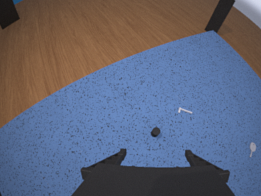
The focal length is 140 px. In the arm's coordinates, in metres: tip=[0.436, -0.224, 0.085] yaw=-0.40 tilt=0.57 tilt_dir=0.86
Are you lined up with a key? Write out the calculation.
Key: at (251, 148)
Going straight down, the gripper lands at: (142, 159)
Offset right in the picture: about 0.323 m
Offset up in the picture: about 0.019 m
Picture right, in the arm's axes = (cos(yaw), sin(yaw)) = (cos(-0.40), sin(-0.40)) = (0.921, -0.389)
Picture up, in the arm's axes = (-sin(yaw), cos(yaw)) = (0.389, 0.921)
Move = offset right * picture right + offset up * picture up = 0.323 * (0.921, -0.389) + 0.019 * (0.389, 0.921) = (0.305, -0.108) m
New position = tip + move = (0.436, -0.224) + (0.305, -0.108) = (0.741, -0.332) m
Length of the move = sqrt(0.305^2 + (-0.108)^2) = 0.324 m
Lined up (within 0.02 m)? 0.324 >= 0.02, so no
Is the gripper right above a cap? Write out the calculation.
Cap: at (155, 132)
Going straight down, the gripper lands at: (142, 159)
Offset right in the picture: about 0.022 m
Offset up in the picture: about 0.059 m
Picture right, in the arm's axes = (cos(yaw), sin(yaw)) = (cos(-0.40), sin(-0.40)) = (0.921, -0.389)
Picture up, in the arm's axes = (-sin(yaw), cos(yaw)) = (0.389, 0.921)
Move = offset right * picture right + offset up * picture up = 0.022 * (0.921, -0.389) + 0.059 * (0.389, 0.921) = (0.043, 0.046) m
New position = tip + move = (0.436, -0.224) + (0.043, 0.046) = (0.479, -0.178) m
Length of the move = sqrt(0.043^2 + 0.046^2) = 0.063 m
Lined up (within 0.02 m)? 0.063 >= 0.02, so no
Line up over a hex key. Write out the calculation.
Hex key: at (184, 110)
Going straight down, the gripper lands at: (142, 159)
Offset right in the picture: about 0.098 m
Offset up in the picture: about 0.125 m
Picture right, in the arm's axes = (cos(yaw), sin(yaw)) = (cos(-0.40), sin(-0.40)) = (0.921, -0.389)
Picture up, in the arm's axes = (-sin(yaw), cos(yaw)) = (0.389, 0.921)
Move = offset right * picture right + offset up * picture up = 0.098 * (0.921, -0.389) + 0.125 * (0.389, 0.921) = (0.139, 0.077) m
New position = tip + move = (0.436, -0.224) + (0.139, 0.077) = (0.575, -0.147) m
Length of the move = sqrt(0.139^2 + 0.077^2) = 0.159 m
Already lined up (within 0.02 m)? 0.159 >= 0.02, so no
